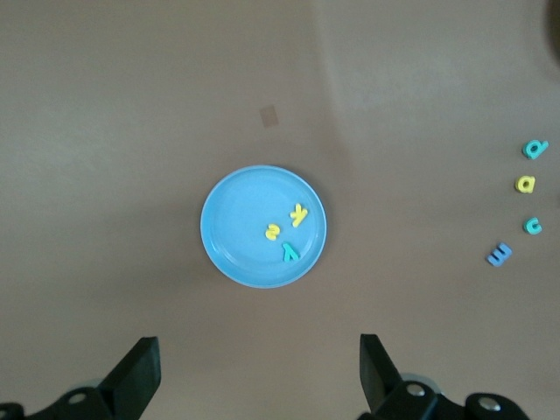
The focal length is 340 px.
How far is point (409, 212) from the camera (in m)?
0.550
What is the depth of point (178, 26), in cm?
49.4
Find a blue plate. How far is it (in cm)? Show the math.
Location: (257, 197)
Edges: (200, 226), (325, 226)
Size in the image = 325 - 200 = 125 px
Actual size ≈ 19.8 cm
Distance from the camera = focal length * actual size / size in the image = 340 * 19.8 / 125 = 53.9 cm
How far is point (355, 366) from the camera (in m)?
0.610
